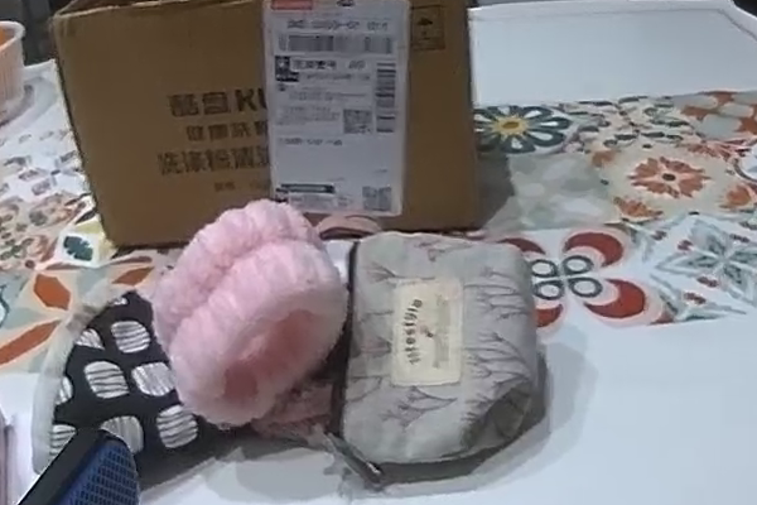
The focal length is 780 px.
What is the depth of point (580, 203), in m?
0.47
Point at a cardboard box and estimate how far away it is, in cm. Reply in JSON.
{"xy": [164, 43], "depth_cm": 38.8}
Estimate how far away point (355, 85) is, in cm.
40.2
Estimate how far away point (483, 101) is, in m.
0.63
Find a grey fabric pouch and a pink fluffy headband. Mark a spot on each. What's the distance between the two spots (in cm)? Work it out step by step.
Grey fabric pouch: pixel (444, 351), depth ≈ 30.2 cm
Pink fluffy headband: pixel (249, 312), depth ≈ 26.9 cm
Difference in the image plane ≈ 7.2 cm
Depth difference = 30.2 - 26.9 = 3.3 cm
Distance = √(difference in the image plane² + depth difference²) = √(7.2² + 3.3²) = 7.9 cm
